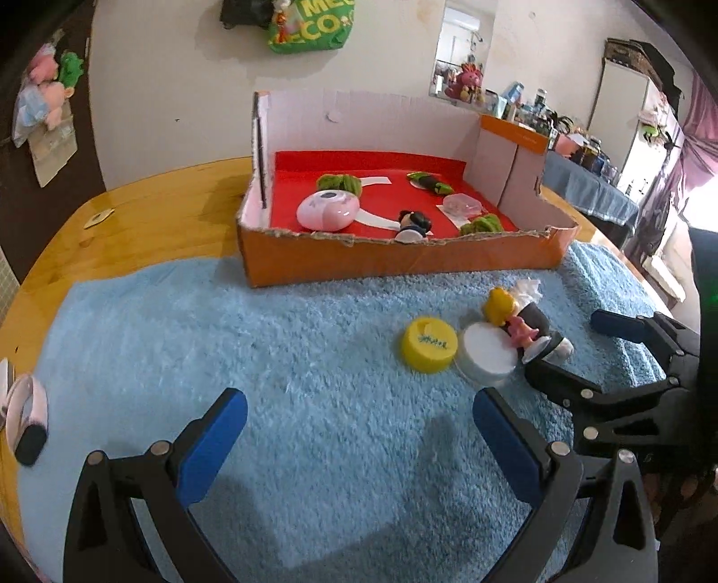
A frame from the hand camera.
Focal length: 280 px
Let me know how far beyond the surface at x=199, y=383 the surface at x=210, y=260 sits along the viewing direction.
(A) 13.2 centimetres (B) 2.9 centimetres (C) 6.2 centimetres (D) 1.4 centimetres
C
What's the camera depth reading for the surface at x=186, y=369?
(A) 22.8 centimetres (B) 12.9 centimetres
B
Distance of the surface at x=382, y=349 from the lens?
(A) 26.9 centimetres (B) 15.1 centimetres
B
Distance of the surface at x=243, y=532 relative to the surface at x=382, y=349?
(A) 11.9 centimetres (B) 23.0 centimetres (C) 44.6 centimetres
A
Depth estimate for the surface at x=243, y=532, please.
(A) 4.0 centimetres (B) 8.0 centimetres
B
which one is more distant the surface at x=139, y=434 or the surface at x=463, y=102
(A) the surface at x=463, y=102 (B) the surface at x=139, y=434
A
